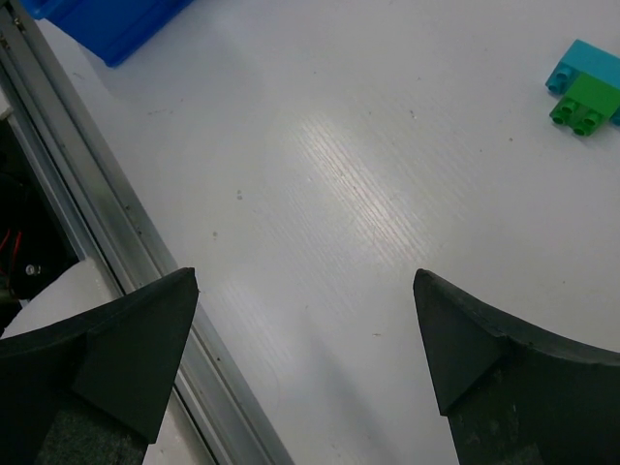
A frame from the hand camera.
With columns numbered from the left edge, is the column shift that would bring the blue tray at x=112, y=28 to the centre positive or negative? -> positive
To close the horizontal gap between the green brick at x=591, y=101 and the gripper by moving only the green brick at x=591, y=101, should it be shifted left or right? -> left
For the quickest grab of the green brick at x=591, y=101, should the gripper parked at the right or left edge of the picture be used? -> right
